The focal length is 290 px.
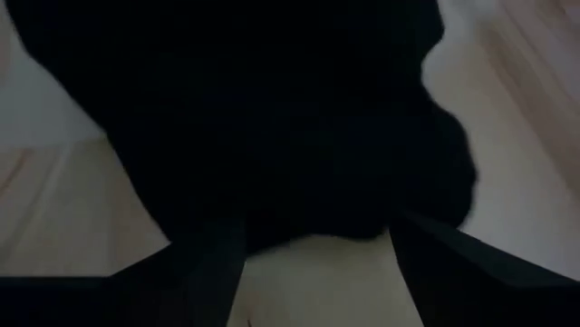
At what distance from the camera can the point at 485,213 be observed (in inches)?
6.25

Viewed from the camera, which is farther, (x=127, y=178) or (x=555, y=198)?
(x=555, y=198)

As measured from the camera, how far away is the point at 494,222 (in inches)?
6.19

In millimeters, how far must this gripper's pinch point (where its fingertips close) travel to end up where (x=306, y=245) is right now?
32

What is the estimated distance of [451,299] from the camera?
0.07 meters

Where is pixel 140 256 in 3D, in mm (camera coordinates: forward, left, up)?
(121, 63, -38)

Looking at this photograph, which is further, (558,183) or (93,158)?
(558,183)

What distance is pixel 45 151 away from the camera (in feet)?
0.43

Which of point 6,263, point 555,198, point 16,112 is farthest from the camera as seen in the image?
point 555,198

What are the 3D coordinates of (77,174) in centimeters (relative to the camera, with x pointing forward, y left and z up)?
(13.1, 9.6, -0.4)

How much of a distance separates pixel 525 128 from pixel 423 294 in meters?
0.17

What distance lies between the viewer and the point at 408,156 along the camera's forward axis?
0.15 m

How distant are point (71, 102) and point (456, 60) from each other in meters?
0.24

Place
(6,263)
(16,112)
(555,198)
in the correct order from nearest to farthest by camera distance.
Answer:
1. (6,263)
2. (16,112)
3. (555,198)

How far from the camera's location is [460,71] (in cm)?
20.4

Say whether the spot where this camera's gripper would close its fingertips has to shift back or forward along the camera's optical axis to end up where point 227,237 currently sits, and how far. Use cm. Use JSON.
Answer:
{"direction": "back", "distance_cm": 2.7}

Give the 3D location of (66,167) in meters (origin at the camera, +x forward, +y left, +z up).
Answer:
(0.131, 0.101, -0.001)

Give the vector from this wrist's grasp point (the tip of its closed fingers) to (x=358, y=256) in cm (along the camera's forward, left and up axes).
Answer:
(2.8, -2.1, -2.4)

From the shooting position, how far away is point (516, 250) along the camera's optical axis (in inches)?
5.99

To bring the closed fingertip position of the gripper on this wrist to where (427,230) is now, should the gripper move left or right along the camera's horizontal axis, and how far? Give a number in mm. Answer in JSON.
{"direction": "right", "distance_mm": 28}

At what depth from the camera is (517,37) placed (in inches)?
9.16

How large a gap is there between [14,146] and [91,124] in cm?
3.2

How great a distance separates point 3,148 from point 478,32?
30.6 centimetres

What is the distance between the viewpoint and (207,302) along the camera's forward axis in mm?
70

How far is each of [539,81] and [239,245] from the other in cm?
24.8

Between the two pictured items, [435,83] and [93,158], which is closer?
[93,158]

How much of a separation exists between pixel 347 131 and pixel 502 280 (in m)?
0.10
